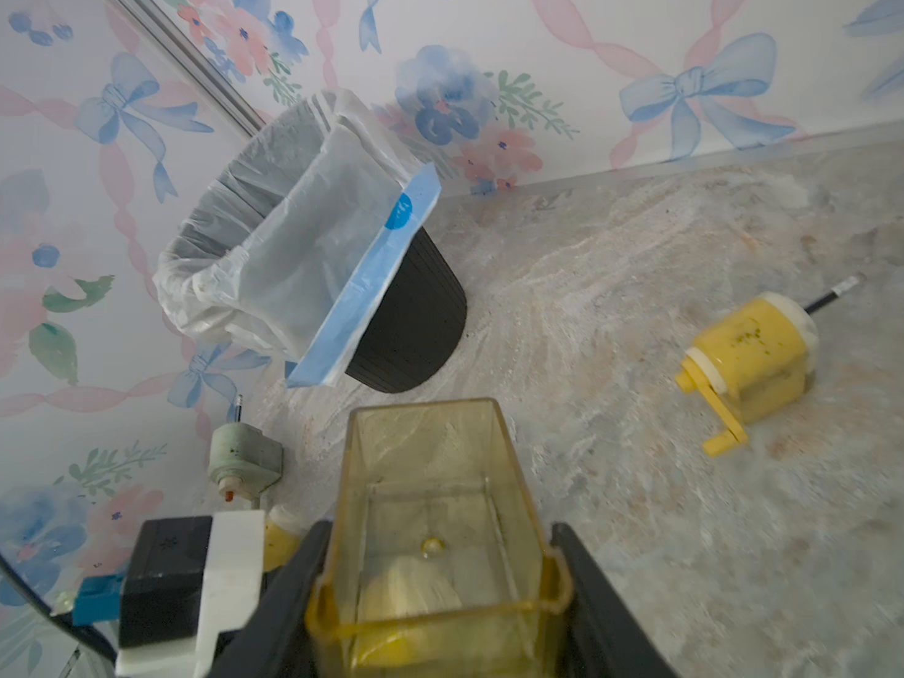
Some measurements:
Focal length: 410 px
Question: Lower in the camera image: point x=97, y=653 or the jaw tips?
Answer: Point x=97, y=653.

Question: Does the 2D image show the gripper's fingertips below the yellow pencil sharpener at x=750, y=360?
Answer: Yes.

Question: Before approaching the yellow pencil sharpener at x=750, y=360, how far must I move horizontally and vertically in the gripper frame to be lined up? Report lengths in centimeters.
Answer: Right: 19.7 centimeters; down: 6.4 centimeters.

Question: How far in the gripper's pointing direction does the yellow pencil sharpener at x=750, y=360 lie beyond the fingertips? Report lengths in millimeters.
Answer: Around 170 millimeters.

